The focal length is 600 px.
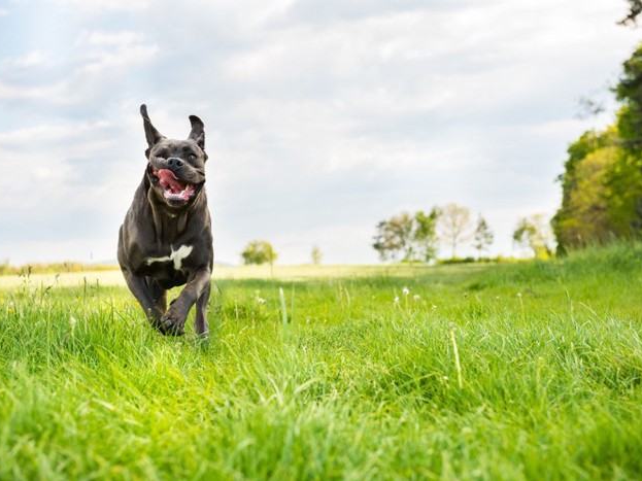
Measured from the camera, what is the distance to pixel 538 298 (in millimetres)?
10151

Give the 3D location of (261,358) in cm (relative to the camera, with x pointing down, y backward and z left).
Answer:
(86, -435, 43)

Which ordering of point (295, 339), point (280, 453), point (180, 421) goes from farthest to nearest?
point (295, 339)
point (180, 421)
point (280, 453)

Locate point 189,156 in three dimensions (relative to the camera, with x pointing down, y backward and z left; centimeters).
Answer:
(-84, -599, 131)

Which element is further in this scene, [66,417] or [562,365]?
[562,365]

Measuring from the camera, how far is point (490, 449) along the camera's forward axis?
277cm

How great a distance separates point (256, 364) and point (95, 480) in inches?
59.2

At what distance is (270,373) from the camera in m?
3.55

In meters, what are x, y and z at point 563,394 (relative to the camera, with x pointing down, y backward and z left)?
(0.87, -3.40, -1.36)

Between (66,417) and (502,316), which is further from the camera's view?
(502,316)

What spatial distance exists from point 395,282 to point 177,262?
9063 mm

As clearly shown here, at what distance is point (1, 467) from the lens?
2.17 metres

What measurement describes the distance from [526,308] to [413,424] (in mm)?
5748

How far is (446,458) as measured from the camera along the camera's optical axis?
2365 millimetres

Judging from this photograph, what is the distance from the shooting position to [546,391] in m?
3.53

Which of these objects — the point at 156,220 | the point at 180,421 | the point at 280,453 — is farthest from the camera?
the point at 156,220

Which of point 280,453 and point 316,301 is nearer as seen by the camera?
point 280,453

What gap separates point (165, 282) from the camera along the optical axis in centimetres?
645

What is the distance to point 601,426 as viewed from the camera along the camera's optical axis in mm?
2808

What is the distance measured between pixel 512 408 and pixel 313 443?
1.38 metres

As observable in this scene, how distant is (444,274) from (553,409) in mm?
18471

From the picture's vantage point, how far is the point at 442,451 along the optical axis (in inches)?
105

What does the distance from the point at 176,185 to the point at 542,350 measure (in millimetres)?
3493
